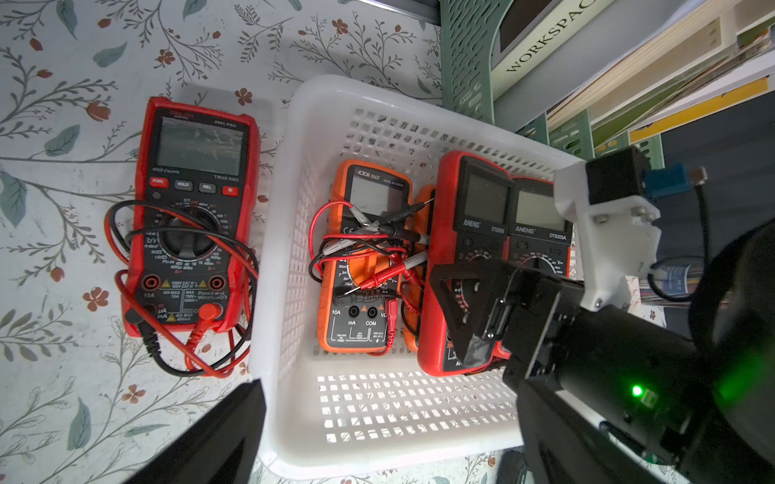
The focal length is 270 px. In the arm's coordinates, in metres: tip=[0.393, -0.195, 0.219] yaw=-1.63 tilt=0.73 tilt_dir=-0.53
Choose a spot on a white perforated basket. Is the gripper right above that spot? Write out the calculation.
White perforated basket: pixel (359, 414)
Spot straight below the gripper: (318, 331)
Offset right in the image ~ 0.029 m
Offset up in the image ~ -0.057 m
Image right, in the arm's axes = (cos(yaw), sin(yaw)) = (cos(-1.63), sin(-1.63)) = (-0.059, -0.998)
Image up, in the arm's axes = (-sin(yaw), cos(yaw)) = (0.998, -0.059)
Move = offset right * image right + offset up * image up = 0.029 * (-0.059, -0.998) + (-0.057) * (0.998, -0.059) = (-0.059, -0.026) m
Target = tip + move = (0.393, -0.195) + (-0.059, -0.026) = (0.334, -0.221) m
Distance to move = sqrt((-0.059)**2 + (-0.026)**2) = 0.064 m
Lined up (within 0.02 m)? 0.064 >= 0.02, so no
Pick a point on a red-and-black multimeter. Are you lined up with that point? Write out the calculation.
Red-and-black multimeter: pixel (197, 158)
Spot straight below the gripper: (318, 331)
Offset right in the image ~ -0.102 m
Offset up in the image ~ 0.130 m
Image right, in the arm's axes = (cos(yaw), sin(yaw)) = (cos(-1.63), sin(-1.63)) = (-0.059, -0.998)
Image up, in the arm's axes = (-sin(yaw), cos(yaw)) = (0.998, -0.059)
Move = offset right * image right + offset up * image up = -0.102 * (-0.059, -0.998) + 0.130 * (0.998, -0.059) = (0.136, 0.094) m
Target = tip + move = (0.393, -0.195) + (0.136, 0.094) = (0.529, -0.101) m
Distance to move = sqrt(0.136**2 + 0.094**2) = 0.165 m
Lined up (within 0.02 m)? 0.165 >= 0.02, so no
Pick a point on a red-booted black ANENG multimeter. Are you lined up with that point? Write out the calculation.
Red-booted black ANENG multimeter: pixel (539, 240)
Spot straight below the gripper: (318, 331)
Offset right in the image ~ 0.225 m
Offset up in the image ~ 0.084 m
Image right, in the arm's axes = (cos(yaw), sin(yaw)) = (cos(-1.63), sin(-1.63)) = (-0.059, -0.998)
Image up, in the arm's axes = (-sin(yaw), cos(yaw)) = (0.998, -0.059)
Move = offset right * image right + offset up * image up = 0.225 * (-0.059, -0.998) + 0.084 * (0.998, -0.059) = (0.071, -0.230) m
Target = tip + move = (0.393, -0.195) + (0.071, -0.230) = (0.464, -0.425) m
Distance to move = sqrt(0.071**2 + (-0.230)**2) = 0.241 m
Lined up (within 0.02 m)? 0.241 >= 0.02, so no
